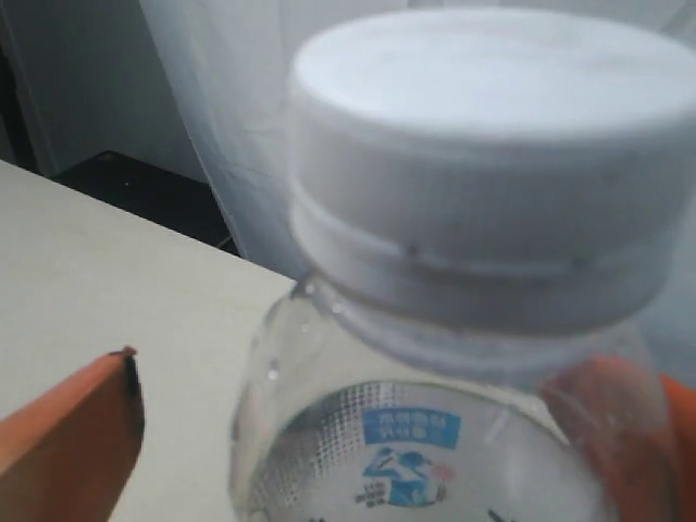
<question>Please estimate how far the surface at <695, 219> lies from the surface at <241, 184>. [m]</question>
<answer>That's roughly 0.353m.</answer>
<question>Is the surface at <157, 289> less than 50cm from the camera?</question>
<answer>Yep</answer>
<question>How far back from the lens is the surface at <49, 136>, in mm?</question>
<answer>Close to 1161mm.</answer>
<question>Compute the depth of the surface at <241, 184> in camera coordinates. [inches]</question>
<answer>That's 19.5in.</answer>
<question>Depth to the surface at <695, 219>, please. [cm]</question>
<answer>I'd estimate 28.4cm.</answer>
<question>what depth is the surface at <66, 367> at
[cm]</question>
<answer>32.0cm, roughly.</answer>
